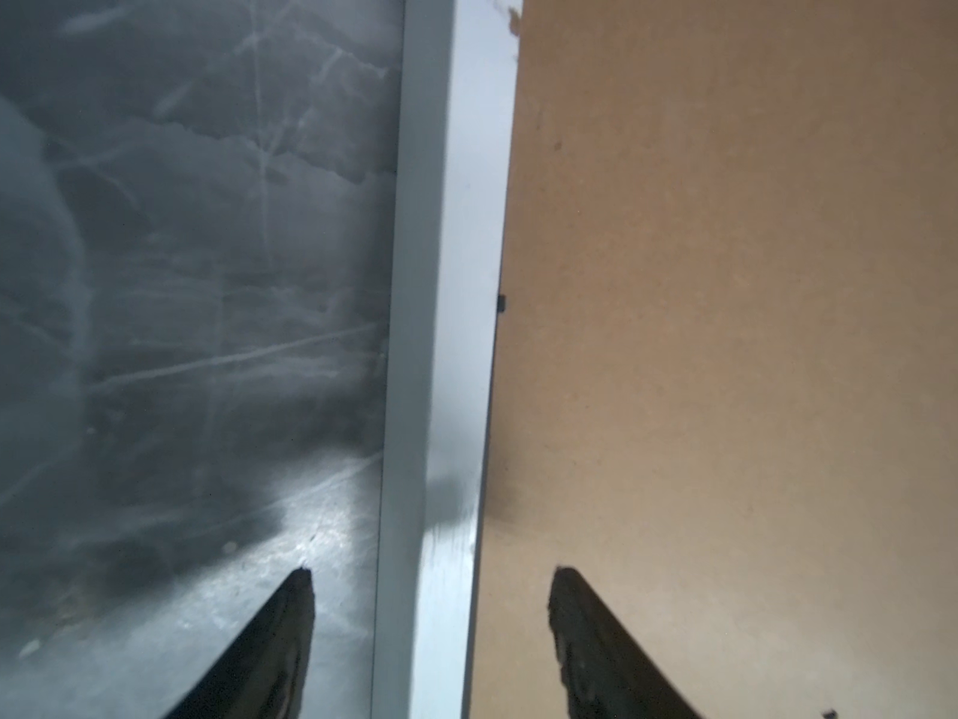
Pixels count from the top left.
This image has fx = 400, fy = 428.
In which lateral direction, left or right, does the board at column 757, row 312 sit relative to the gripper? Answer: right
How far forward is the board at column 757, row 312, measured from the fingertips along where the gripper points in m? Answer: approximately 0.043 metres
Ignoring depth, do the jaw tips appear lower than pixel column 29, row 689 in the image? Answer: no
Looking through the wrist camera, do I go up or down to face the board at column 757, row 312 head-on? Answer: up
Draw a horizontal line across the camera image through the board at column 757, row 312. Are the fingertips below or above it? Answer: below
